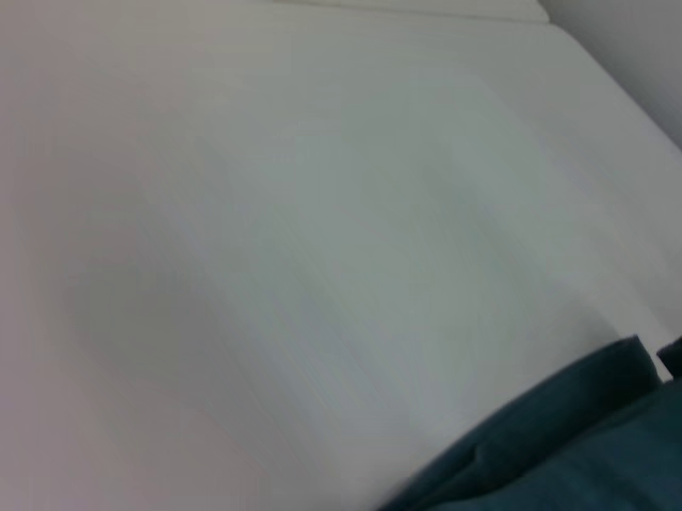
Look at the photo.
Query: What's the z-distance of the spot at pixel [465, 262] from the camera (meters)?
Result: about 0.343 meters
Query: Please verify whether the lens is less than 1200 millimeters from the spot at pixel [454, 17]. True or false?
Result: true
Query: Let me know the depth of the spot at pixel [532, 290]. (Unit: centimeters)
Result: about 36.0 centimeters
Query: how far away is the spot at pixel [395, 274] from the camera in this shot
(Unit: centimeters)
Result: about 30.7 centimeters
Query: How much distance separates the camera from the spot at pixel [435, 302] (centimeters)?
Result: about 30.9 centimeters
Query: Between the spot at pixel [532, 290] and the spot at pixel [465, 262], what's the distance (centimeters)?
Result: about 4.6 centimeters
